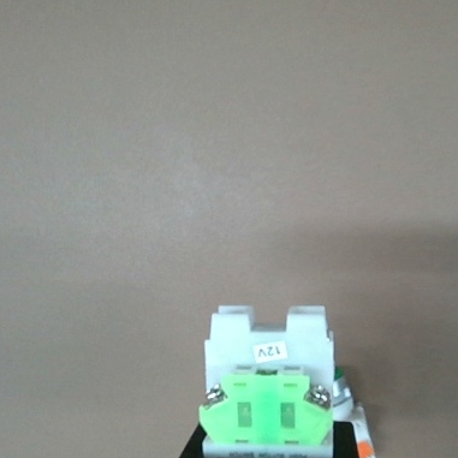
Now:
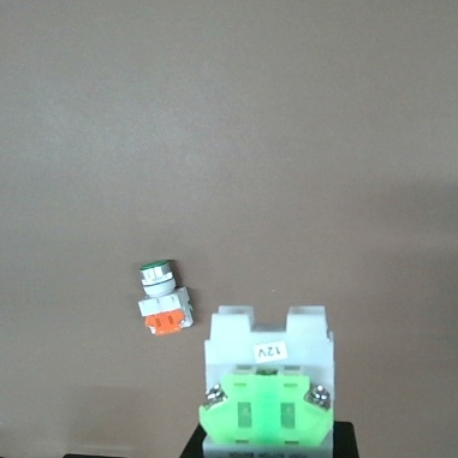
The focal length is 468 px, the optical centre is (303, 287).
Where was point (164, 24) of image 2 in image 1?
[341, 54]
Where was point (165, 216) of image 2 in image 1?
[334, 308]
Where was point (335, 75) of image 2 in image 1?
out of view
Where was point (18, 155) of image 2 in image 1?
[135, 234]
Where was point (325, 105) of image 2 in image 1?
out of view
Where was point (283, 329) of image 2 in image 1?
moved
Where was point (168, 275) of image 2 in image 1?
[347, 392]
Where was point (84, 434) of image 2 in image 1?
out of view
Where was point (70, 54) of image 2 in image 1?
[212, 99]
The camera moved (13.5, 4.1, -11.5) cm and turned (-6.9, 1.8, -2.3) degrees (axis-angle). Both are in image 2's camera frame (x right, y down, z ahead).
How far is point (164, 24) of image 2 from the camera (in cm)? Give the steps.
Match in image 1: (341, 54)
Lens distortion: small
Corrected for the turn = (341, 54) rotated by (6.9, -1.8, 2.3) degrees = (340, -19)
Parallax in x = 340 - 164 = 176 px
Pixels from centre = 340 - 303 = 37 px
Depth = (focal length * move right - pixels from centre * move ahead) / parallax = (468 * 13.5 - 37 * (-11.5)) / 176 = (6318 - (-425.5)) / 176 = 6743.5 / 176 = 38.3 cm
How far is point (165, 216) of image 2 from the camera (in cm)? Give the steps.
Match in image 1: (334, 308)
Lens distortion: small
Corrected for the turn = (334, 308) rotated by (6.9, -1.8, 2.3) degrees = (320, 253)
Parallax in x = 320 - 165 = 155 px
Pixels from centre = 320 - 303 = 17 px
Depth = (focal length * move right - pixels from centre * move ahead) / parallax = (468 * 13.5 - 17 * (-11.5)) / 155 = (6318 - (-195.5)) / 155 = 6513.5 / 155 = 42.0 cm
